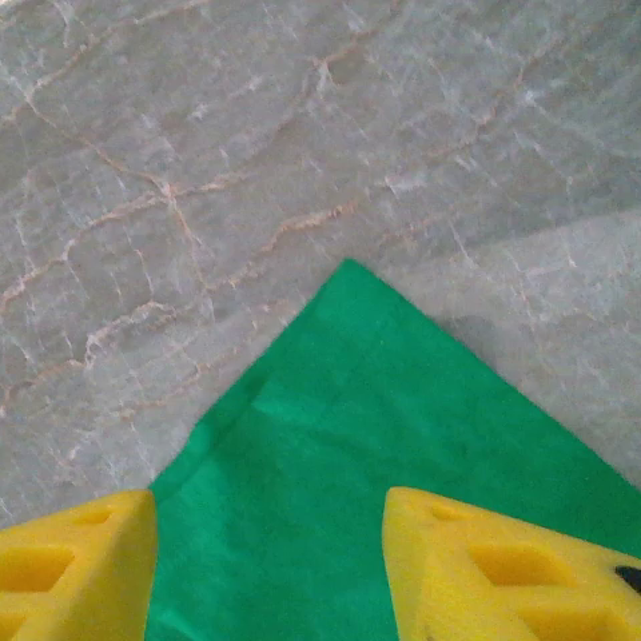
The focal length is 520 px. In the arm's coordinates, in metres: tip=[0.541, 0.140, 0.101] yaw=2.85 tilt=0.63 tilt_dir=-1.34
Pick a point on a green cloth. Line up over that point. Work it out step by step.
Green cloth: at (363, 401)
Spot straight below the gripper: (350, 447)
Gap right in the image ≈ 0.004 m
Gap up in the image ≈ 0.015 m
Image right, in the arm's axes = (cos(yaw), sin(yaw)) = (cos(2.85), sin(2.85)) = (-0.958, 0.287)
Image up, in the arm's axes = (-sin(yaw), cos(yaw)) = (-0.287, -0.958)
Move = gap right × image right + gap up × image up = 0.004 × (-0.958, 0.287) + 0.015 × (-0.287, -0.958) = (-0.008, -0.013) m
Goal = tip + move = (0.541, 0.140) + (-0.008, -0.013) = (0.533, 0.127) m
Length of the move = √((-0.008)² + (-0.013)²) = 0.015 m
Lined up to begin with (within 0.02 m)? 0.015 < 0.02, so yes
